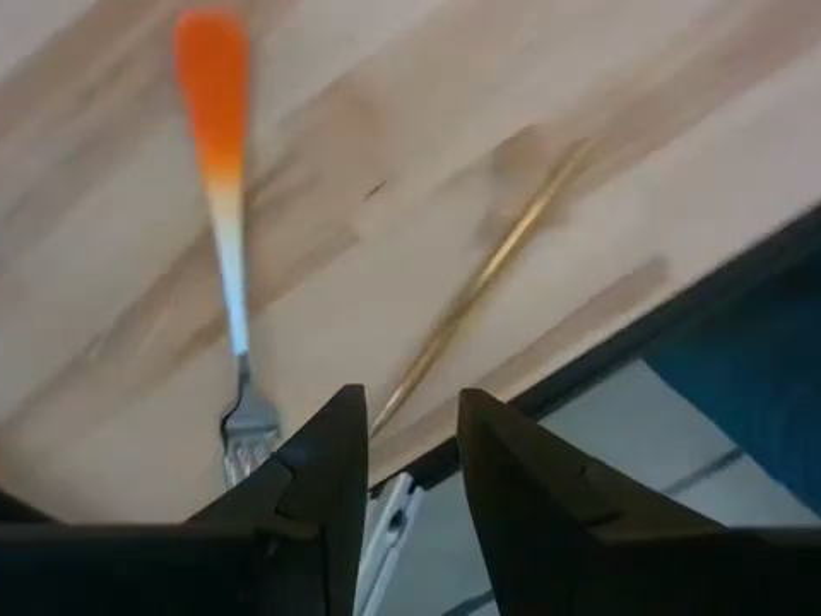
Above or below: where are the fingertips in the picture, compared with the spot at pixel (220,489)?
The fingertips appear above the spot at pixel (220,489) in the picture.
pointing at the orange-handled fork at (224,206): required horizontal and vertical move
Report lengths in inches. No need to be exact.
Correction is 2 inches left and 1 inch up.
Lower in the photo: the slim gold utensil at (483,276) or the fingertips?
In the photo, the fingertips appear lower than the slim gold utensil at (483,276).
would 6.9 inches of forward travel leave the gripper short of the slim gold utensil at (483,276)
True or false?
false
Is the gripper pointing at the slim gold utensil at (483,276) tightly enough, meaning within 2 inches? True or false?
true
